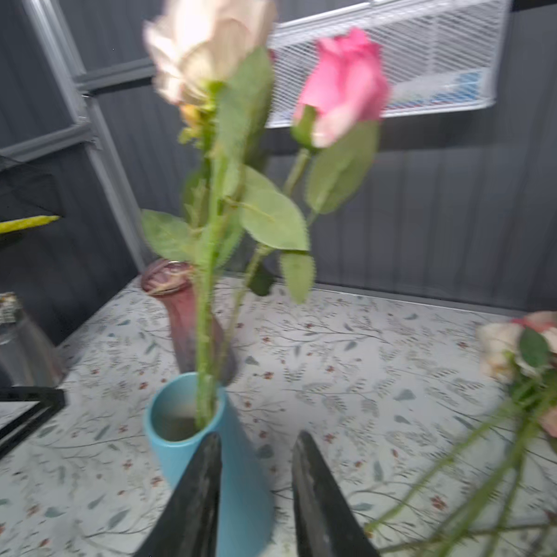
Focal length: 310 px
<question>Is 36 cm more than the distance from the fingertips to the cream rose seen at x=205, y=35?
[A] No
[B] Yes</question>
<answer>[B]</answer>
<question>What's the sideways correction so the jaws line up with the coral-pink bloom seen at x=347, y=87?
[A] 4.2 cm left
[B] 4.2 cm right</question>
<answer>[B]</answer>
<question>In the camera's picture, would you move the gripper up or down to point at the coral-pink bloom seen at x=347, y=87?
[A] down
[B] up</question>
<answer>[B]</answer>
<question>Along the approach vector, what's the offset from the TCP to the coral-pink bloom seen at x=347, y=87?
[A] 24.2 cm
[B] 49.2 cm
[C] 11.9 cm</question>
<answer>[C]</answer>
